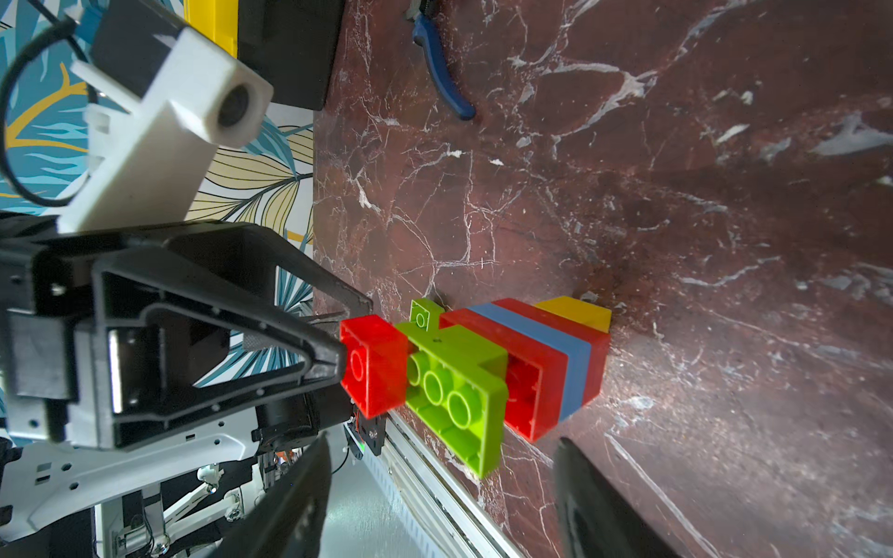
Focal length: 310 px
(1) find the forward offset of the lime-green lego brick at pixel (x=457, y=392) from the fingertips along the approach axis
(in cm) Just the number.
Solution: 2.2
(2) To line the hand up with the lime-green lego brick at pixel (x=457, y=392), how far left or right, and how far up or down? (in cm)
Solution: right by 0.6; up by 0.1
